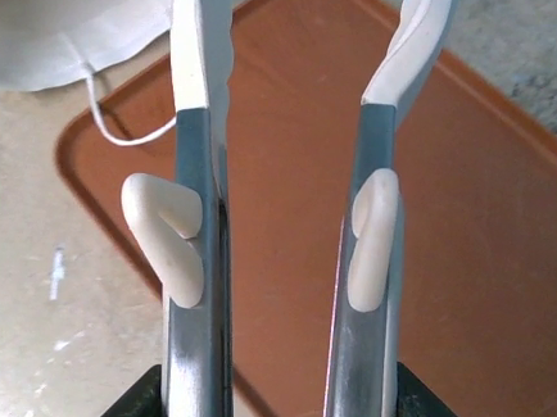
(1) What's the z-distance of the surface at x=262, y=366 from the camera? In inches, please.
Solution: 11.6 in
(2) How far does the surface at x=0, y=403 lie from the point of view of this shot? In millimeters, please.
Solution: 285 mm
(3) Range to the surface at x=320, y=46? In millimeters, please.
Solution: 383 mm
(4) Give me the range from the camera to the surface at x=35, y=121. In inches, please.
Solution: 14.1 in
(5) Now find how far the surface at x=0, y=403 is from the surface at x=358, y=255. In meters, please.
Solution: 0.291 m
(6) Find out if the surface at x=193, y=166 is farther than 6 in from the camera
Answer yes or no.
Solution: no
